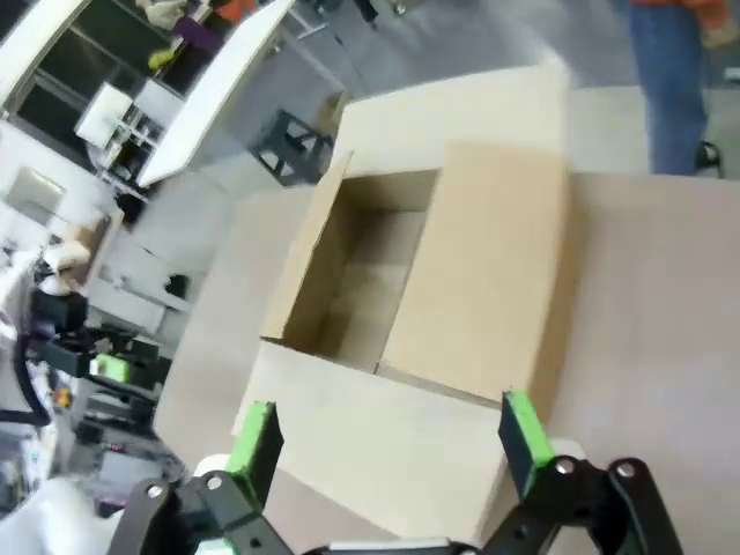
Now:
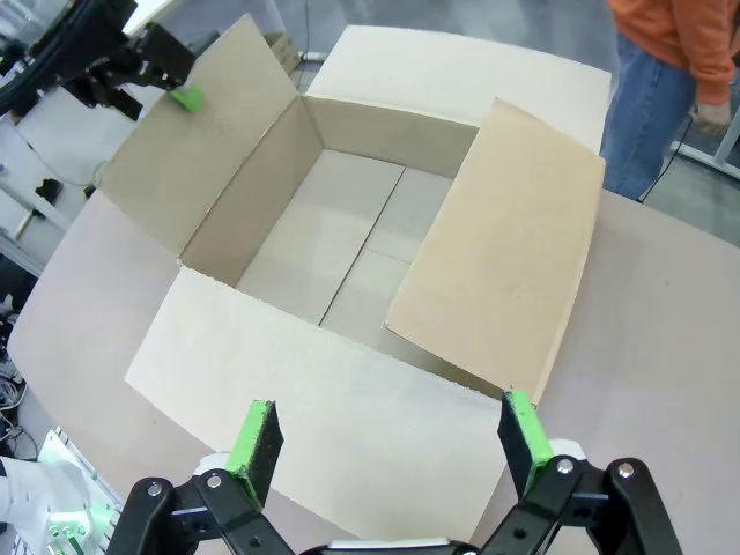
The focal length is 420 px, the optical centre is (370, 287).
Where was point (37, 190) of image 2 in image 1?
[166, 287]
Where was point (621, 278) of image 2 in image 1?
[630, 257]
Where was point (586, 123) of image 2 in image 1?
[545, 125]
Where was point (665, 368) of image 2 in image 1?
[688, 337]
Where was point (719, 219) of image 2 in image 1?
out of view
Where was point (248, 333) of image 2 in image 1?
[309, 381]
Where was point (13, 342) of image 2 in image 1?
[159, 421]
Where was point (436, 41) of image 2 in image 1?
[412, 94]
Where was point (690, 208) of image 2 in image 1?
out of view
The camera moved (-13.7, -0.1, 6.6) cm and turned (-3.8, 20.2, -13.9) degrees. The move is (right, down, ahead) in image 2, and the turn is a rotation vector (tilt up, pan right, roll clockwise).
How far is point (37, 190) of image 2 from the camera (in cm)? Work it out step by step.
Match in image 1: (166, 287)
Lens distortion: too large to triangulate
Depth: about 214.8 cm
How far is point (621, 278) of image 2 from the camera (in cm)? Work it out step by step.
Match in image 1: (630, 257)
Lens distortion: too large to triangulate
Depth: about 39.5 cm
